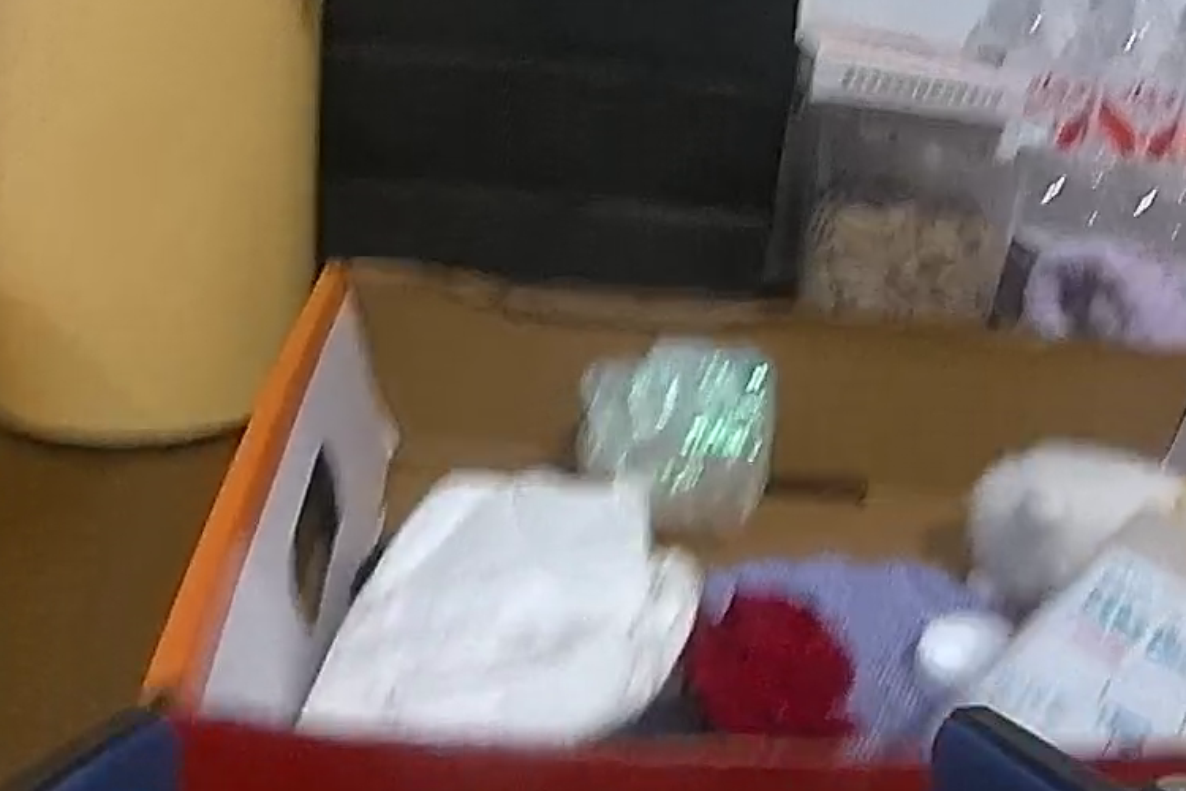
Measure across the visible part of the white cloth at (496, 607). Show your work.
Actual size ≈ 7.9 cm
Edges: (357, 596), (691, 624)
Size in pixels = √((691 − 357)² + (624 − 596)²) = 335 px
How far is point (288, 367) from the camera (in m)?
0.307
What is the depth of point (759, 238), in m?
0.548
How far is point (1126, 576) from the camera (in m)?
0.259
